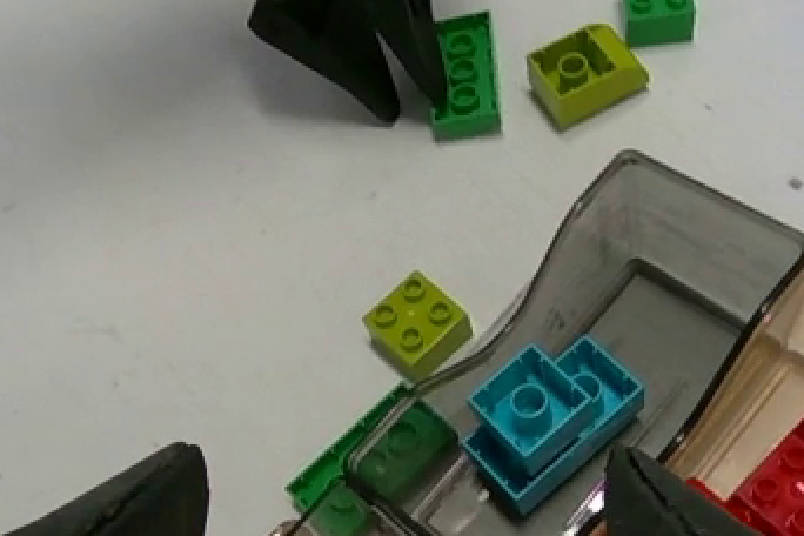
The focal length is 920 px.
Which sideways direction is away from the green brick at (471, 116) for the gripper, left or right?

Left

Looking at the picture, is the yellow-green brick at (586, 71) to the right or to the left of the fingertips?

Right

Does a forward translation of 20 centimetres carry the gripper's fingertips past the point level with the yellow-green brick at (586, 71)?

No

